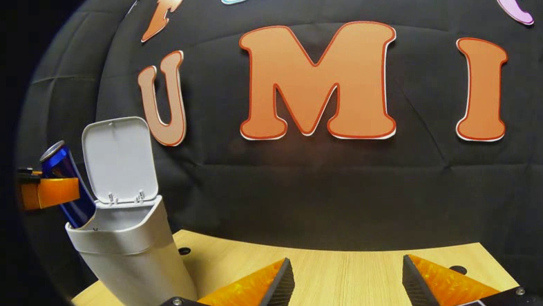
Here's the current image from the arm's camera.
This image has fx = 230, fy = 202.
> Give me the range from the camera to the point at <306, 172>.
0.505 metres.
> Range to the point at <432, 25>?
0.315 metres.
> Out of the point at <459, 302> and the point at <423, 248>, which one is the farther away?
The point at <423, 248>.
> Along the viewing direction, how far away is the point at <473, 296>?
0.046 metres.
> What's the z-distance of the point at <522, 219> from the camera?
0.290 metres.
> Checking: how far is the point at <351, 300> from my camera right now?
0.346 metres.
